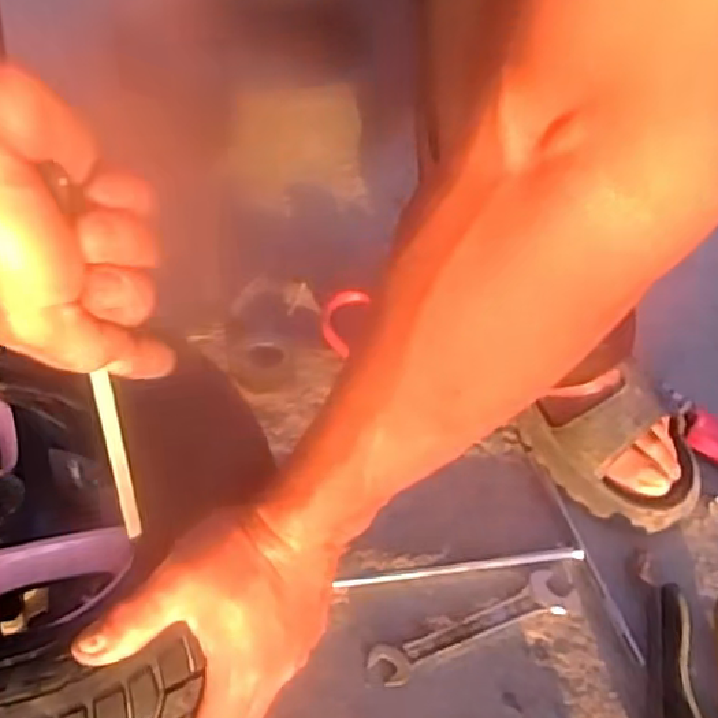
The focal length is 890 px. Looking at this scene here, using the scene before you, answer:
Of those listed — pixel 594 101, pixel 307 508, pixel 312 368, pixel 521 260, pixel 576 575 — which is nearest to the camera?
pixel 594 101

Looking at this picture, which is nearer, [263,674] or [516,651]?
[263,674]

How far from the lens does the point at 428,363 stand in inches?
13.55

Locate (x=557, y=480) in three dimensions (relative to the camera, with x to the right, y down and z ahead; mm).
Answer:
(150, 94, 694)

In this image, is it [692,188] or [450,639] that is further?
[450,639]

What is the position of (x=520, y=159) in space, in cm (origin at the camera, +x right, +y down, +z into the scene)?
(5.0, -6.2, 30.2)

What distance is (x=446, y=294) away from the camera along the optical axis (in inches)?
12.92

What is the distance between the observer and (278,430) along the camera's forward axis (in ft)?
2.35

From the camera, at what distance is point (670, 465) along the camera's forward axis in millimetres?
697

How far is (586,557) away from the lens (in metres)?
0.65

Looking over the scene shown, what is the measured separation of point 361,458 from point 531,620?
0.28 metres

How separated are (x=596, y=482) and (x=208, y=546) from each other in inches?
13.99

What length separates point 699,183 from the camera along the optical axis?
0.27 meters

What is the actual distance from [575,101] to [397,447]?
0.16 metres

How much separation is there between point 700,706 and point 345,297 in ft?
1.43

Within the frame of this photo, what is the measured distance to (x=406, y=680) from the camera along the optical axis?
1.834ft

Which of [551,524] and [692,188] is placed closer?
[692,188]

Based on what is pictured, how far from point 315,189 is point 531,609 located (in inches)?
21.98

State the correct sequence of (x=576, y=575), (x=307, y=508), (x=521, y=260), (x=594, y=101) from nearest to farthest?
(x=594, y=101), (x=521, y=260), (x=307, y=508), (x=576, y=575)

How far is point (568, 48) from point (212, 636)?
0.30 metres

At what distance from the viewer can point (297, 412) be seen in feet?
2.38

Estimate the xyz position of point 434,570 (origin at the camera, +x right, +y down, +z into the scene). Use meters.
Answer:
(0.053, 0.151, 0.628)

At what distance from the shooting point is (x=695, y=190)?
0.28 m
